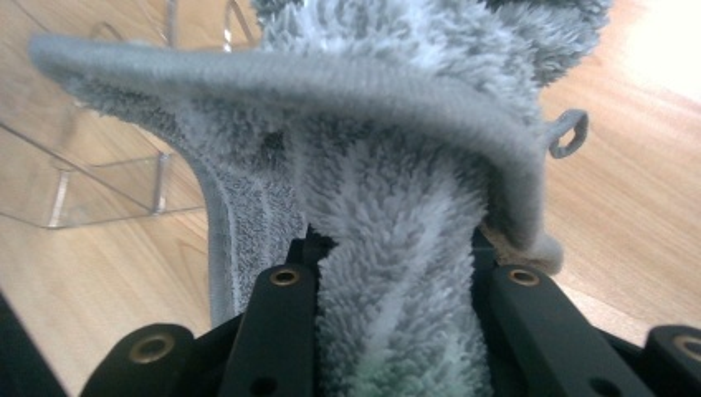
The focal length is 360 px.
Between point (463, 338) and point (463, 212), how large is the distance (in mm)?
24

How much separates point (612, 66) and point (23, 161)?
43.9 cm

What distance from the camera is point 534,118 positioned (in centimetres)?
7.2

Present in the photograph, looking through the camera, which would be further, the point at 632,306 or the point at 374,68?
the point at 632,306

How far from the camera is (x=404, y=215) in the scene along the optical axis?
2.78 inches

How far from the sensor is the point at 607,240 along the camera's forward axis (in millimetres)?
206

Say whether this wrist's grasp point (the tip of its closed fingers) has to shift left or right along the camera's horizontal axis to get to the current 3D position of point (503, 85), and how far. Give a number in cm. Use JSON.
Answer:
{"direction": "right", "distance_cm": 2.1}

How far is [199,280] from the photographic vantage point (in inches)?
8.72

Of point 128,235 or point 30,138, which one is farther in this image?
point 30,138

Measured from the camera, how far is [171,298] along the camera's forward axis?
219mm

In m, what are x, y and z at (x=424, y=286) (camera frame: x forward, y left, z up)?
(0.069, -0.014, -0.017)

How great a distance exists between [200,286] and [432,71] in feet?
0.660

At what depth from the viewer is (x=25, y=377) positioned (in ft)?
0.689

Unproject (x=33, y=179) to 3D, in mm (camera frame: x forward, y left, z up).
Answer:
(264, 234, 14)

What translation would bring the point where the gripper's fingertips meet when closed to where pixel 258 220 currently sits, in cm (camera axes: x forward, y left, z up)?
(3.2, 4.5, -0.3)

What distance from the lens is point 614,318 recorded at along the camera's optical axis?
19.0cm

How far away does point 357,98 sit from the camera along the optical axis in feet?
0.215

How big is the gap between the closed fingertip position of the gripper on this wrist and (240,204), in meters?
0.061

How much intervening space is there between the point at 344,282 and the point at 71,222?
0.855 ft

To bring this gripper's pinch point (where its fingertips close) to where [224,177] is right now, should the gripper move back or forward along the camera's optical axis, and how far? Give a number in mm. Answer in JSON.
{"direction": "forward", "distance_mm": 23}

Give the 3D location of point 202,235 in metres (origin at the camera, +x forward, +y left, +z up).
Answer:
(0.233, 0.096, -0.025)

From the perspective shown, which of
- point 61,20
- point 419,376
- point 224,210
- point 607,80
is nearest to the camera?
point 419,376

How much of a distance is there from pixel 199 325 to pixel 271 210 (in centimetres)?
11.5

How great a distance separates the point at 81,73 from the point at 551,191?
233mm

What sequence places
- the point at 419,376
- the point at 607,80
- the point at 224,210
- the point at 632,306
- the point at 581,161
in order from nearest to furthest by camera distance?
1. the point at 419,376
2. the point at 224,210
3. the point at 632,306
4. the point at 581,161
5. the point at 607,80

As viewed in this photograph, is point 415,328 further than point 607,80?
No

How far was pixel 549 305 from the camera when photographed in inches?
2.54
